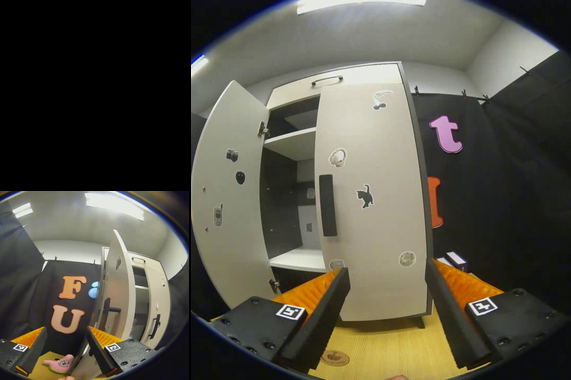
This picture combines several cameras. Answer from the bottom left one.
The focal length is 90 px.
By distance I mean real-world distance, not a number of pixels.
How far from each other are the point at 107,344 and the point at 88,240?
2.13 metres

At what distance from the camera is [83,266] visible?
0.98 m

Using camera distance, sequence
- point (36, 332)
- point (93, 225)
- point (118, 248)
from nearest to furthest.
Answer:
point (36, 332), point (118, 248), point (93, 225)

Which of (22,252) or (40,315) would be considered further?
(40,315)

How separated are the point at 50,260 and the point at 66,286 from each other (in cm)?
53.4

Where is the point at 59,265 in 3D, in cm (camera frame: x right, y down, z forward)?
(-41.7, -28.6, 95.3)

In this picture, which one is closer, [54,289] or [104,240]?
[54,289]

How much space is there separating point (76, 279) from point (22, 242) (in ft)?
2.23

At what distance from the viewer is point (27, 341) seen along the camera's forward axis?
0.183ft

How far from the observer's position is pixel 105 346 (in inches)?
2.99

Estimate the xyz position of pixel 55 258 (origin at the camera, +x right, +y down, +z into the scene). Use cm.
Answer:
(-51.6, -42.9, 101.6)

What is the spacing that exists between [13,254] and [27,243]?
23.3 cm

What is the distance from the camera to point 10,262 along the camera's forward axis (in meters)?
0.33

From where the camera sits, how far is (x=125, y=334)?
0.327ft

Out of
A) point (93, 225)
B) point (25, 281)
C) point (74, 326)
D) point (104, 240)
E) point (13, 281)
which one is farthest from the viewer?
point (104, 240)

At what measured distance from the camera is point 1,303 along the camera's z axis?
0.26 m

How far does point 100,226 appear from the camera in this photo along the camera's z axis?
1.39m

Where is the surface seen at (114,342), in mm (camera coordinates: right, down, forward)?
(32, 78, 80)

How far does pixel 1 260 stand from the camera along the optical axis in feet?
0.81

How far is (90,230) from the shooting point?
1.52 meters

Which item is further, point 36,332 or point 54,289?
point 54,289

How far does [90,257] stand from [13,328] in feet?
4.94

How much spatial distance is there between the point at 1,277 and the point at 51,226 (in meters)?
1.92
